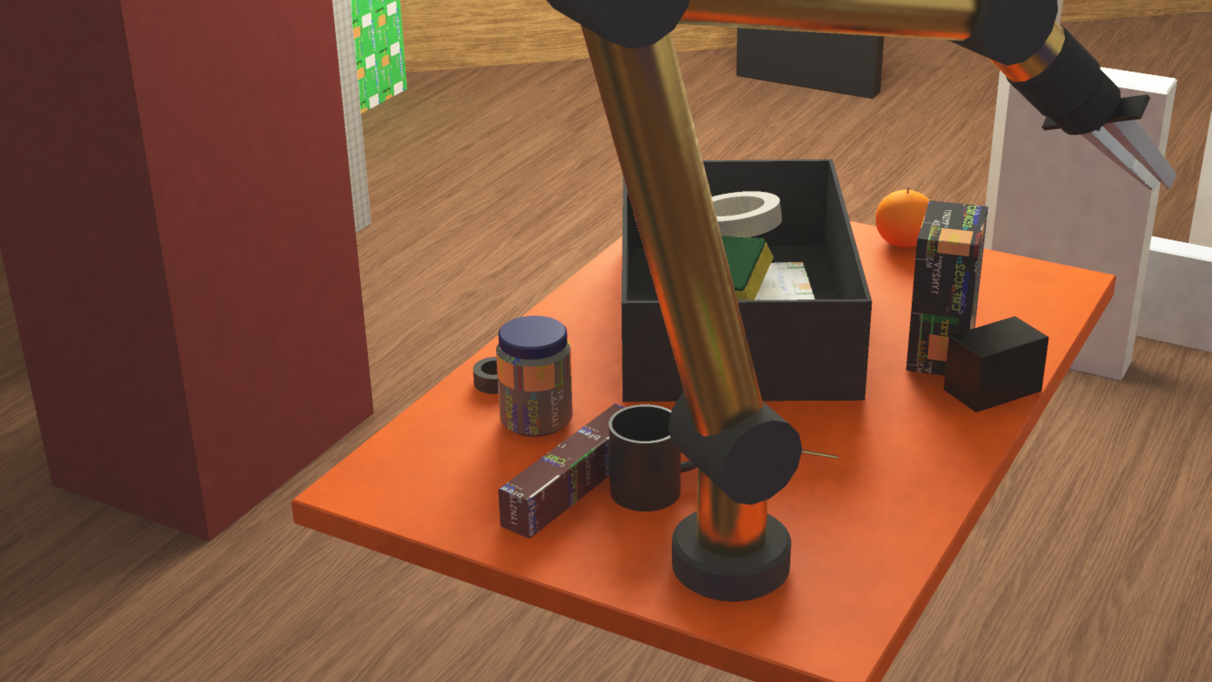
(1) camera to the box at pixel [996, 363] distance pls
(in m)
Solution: 1.7 m
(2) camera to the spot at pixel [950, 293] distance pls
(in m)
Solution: 1.7 m
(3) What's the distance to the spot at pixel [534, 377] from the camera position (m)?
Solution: 1.6 m
